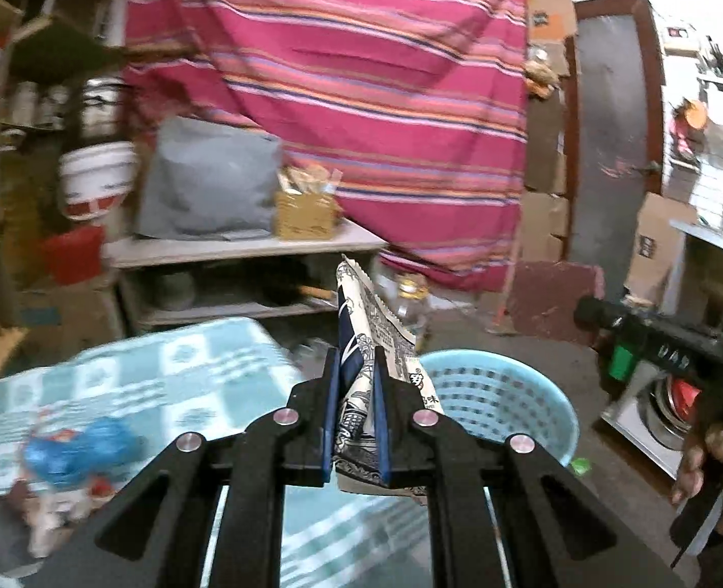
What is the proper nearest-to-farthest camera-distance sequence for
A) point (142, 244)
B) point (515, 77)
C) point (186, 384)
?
point (186, 384) < point (142, 244) < point (515, 77)

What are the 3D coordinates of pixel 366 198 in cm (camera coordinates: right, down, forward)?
(1.8, -36.4, 116.4)

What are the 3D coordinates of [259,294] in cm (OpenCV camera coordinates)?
(-30.6, 0.1, 90.9)

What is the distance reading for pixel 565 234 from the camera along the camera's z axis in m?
1.414

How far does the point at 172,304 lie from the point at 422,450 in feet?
3.156

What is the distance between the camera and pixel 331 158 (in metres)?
1.063

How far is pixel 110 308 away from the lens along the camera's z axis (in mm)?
587

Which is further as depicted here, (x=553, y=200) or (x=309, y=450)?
(x=553, y=200)

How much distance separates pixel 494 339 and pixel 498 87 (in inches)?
48.97

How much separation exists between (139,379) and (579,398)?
140.9 cm

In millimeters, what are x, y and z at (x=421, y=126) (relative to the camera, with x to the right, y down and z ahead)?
(251, -686, 1145)

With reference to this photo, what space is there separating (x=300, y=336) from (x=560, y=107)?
1738mm

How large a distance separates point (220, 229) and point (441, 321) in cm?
119.3

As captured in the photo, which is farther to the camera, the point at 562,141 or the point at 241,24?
the point at 562,141

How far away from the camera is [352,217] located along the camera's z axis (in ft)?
3.863

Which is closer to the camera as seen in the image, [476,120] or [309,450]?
[309,450]

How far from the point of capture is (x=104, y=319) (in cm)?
56.6

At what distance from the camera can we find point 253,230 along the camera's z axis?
832mm

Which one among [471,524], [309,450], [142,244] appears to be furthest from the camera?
[142,244]

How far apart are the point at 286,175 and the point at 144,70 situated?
77.8 centimetres

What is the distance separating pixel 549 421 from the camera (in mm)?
346

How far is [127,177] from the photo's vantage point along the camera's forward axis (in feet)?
2.502

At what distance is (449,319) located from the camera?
163.3 centimetres
